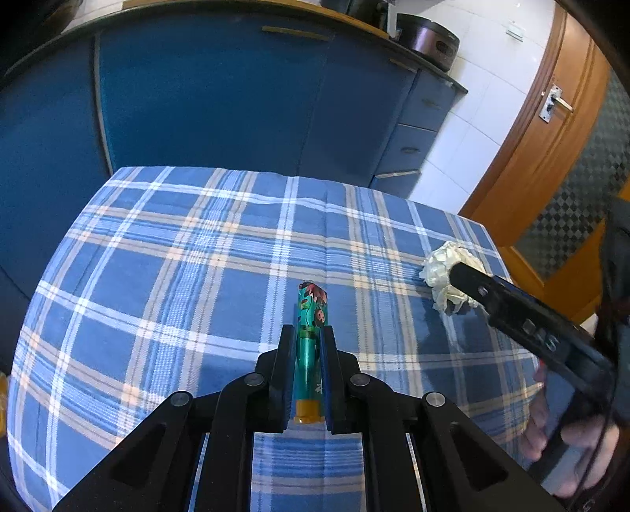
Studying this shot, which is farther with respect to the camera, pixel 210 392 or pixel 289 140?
pixel 289 140

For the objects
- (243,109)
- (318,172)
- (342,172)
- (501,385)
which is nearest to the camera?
(501,385)

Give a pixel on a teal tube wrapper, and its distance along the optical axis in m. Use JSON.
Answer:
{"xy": [309, 339], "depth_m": 0.116}

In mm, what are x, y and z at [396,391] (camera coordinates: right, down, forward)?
(61, 85, 147)

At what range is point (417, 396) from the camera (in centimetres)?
14.6

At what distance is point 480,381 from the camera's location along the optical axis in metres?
0.160

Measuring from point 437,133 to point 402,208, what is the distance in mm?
977

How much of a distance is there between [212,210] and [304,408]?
18.7 cm

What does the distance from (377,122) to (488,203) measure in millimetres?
589

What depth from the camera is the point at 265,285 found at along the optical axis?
176 millimetres

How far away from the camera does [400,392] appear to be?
14.7 cm

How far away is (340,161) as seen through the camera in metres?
0.708

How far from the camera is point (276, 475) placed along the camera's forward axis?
101mm

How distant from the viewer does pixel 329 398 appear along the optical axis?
0.069 meters

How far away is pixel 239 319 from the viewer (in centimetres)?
15.6

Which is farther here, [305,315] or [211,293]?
[211,293]

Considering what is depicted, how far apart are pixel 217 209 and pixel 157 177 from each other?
102 mm

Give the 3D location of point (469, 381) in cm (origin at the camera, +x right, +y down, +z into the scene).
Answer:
(13.7, 9.6, 15.9)
